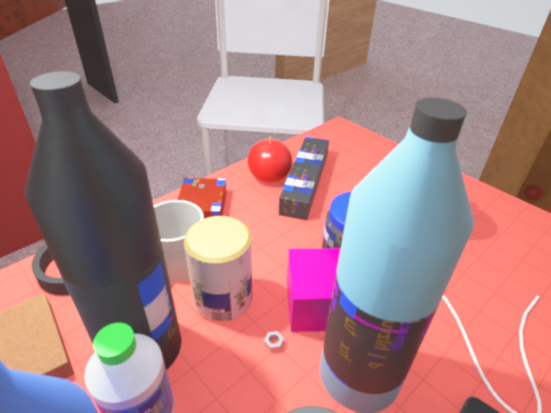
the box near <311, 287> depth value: 45.2 cm
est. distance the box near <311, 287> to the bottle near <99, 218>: 24.7 cm
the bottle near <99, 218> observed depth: 28.7 cm
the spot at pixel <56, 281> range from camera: 49.8 cm
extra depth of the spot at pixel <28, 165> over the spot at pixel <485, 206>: 71.3 cm
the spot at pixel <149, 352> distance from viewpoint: 34.2 cm
